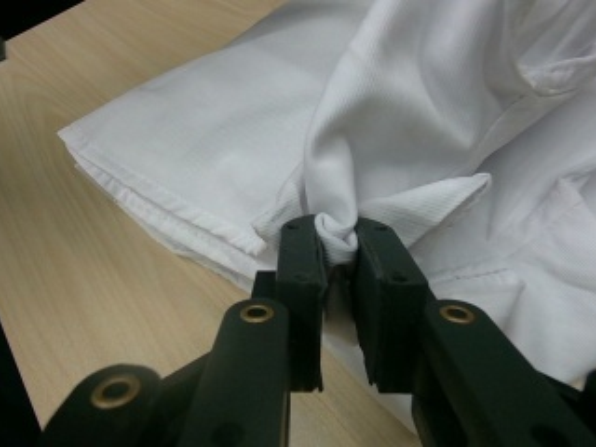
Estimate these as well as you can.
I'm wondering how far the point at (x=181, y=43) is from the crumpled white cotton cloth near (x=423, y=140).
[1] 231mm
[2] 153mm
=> [1] 231mm
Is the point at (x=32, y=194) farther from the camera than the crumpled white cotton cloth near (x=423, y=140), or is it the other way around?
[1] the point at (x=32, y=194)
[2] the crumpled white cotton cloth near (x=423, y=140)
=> [1] the point at (x=32, y=194)
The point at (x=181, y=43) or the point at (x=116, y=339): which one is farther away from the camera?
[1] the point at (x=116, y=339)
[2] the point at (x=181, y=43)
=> [2] the point at (x=181, y=43)
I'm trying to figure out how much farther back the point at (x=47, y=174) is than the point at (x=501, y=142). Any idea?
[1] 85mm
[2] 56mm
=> [1] 85mm
